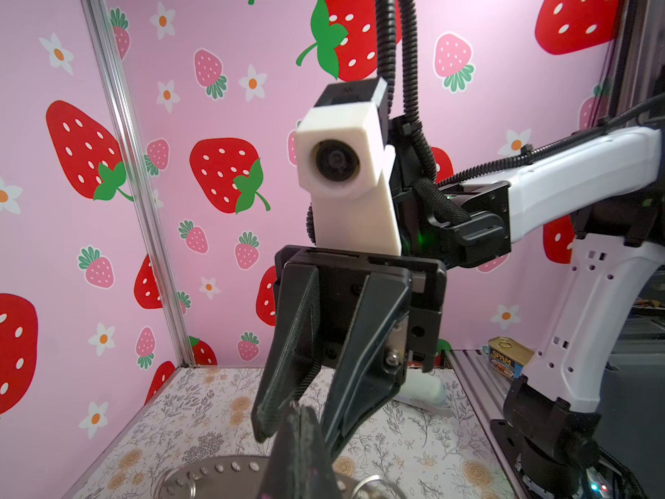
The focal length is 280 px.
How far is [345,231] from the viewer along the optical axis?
16.5 cm

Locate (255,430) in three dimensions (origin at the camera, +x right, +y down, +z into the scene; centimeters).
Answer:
(-3.1, 6.7, 10.4)

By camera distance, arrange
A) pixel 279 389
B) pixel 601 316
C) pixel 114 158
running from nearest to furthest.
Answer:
pixel 279 389, pixel 601 316, pixel 114 158

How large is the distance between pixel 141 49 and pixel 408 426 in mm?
937

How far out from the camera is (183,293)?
750mm

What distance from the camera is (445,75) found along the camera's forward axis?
585mm

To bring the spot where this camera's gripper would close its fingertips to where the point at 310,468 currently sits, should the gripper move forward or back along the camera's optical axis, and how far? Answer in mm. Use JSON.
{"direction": "back", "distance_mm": 25}

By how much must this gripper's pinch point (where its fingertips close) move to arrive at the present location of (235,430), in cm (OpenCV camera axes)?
(-18.8, 28.9, 44.3)

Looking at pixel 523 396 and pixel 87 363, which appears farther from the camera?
pixel 87 363

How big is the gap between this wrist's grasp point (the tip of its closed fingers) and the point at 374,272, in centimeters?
7.6

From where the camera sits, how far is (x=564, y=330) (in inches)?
14.65

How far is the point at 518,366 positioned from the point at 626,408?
0.528 ft

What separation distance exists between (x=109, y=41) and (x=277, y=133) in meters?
0.43

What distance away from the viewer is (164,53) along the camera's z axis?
1.980 feet

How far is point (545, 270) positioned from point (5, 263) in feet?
3.38

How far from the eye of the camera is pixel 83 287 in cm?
51.1

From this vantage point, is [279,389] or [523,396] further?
[523,396]

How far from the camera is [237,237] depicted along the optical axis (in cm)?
69.3

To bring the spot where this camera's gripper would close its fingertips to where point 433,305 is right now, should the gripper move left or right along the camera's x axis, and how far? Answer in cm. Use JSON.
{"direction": "right", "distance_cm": 6.6}

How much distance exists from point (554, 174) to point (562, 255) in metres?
0.49

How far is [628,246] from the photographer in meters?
0.34

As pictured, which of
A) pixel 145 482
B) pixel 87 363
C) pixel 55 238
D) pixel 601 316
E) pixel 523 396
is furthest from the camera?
pixel 87 363

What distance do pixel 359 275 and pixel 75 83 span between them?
75.5 centimetres

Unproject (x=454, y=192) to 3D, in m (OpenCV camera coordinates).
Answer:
(0.102, -0.044, 0.255)

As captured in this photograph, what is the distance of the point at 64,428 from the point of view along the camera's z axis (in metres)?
0.45

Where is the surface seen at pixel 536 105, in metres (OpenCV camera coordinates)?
(0.380, -0.252, 0.589)

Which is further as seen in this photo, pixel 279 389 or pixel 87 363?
pixel 87 363
